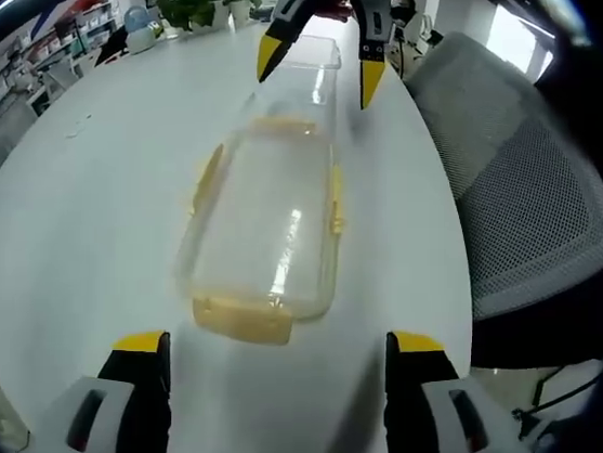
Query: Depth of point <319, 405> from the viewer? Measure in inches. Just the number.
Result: 4.3
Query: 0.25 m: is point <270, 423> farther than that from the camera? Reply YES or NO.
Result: NO
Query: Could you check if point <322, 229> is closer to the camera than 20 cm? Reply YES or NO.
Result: YES
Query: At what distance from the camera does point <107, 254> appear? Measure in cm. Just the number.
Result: 14.5
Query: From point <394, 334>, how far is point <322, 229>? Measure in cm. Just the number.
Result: 9.3
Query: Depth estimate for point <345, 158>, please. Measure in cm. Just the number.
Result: 21.3
